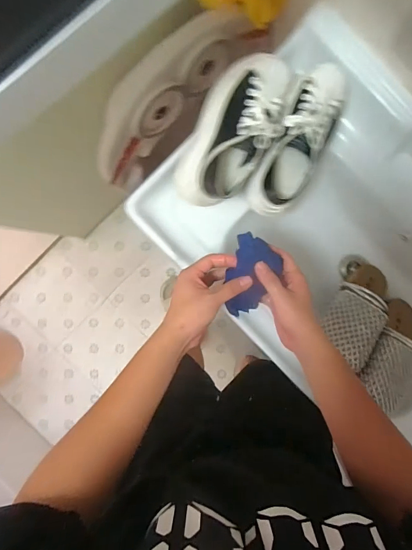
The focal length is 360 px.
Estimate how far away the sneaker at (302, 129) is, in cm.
57.8
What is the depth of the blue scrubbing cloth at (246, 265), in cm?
50.5
